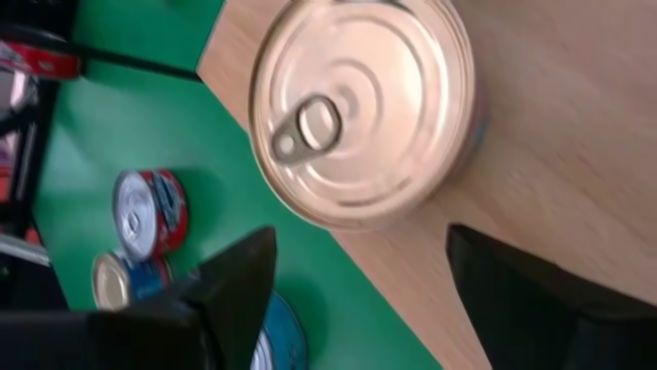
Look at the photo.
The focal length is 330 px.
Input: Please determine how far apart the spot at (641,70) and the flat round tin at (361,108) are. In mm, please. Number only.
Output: 86
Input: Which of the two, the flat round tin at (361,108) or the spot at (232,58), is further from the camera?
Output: spot at (232,58)
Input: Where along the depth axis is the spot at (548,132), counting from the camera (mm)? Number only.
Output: 117
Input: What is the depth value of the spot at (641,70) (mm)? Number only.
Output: 103
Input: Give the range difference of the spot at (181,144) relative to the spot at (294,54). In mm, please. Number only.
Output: 194
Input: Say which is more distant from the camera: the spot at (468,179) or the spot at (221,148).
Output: spot at (221,148)
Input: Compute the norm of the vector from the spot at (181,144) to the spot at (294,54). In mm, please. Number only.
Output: 233
